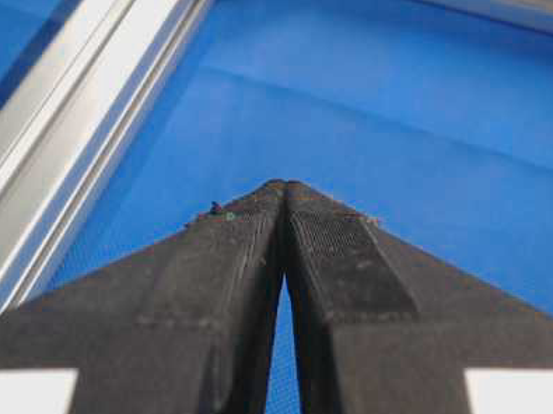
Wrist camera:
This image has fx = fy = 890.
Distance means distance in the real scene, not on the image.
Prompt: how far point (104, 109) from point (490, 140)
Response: Somewhere around 13.0 centimeters.

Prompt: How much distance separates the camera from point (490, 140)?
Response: Depth: 30.3 centimeters.

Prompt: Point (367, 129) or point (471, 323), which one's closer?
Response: Point (471, 323), I think.

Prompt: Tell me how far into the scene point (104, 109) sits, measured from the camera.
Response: 27.2 centimeters from the camera.

